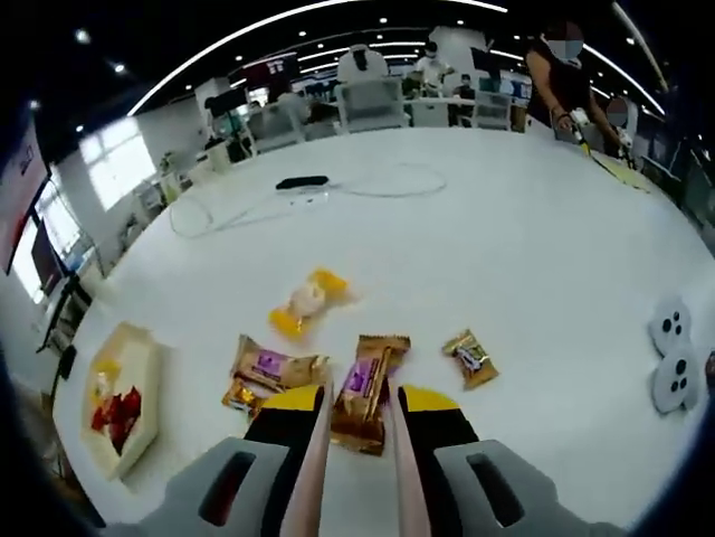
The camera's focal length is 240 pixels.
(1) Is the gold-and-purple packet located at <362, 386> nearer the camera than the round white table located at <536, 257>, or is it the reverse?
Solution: gold-and-purple packet
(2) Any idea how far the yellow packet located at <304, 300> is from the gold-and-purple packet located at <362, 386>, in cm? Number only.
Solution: 9.2
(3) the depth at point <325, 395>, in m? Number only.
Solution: 0.091
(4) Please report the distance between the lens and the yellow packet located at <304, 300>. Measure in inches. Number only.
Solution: 7.7
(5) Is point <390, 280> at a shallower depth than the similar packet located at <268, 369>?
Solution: nope
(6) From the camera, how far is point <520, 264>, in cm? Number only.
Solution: 20.7
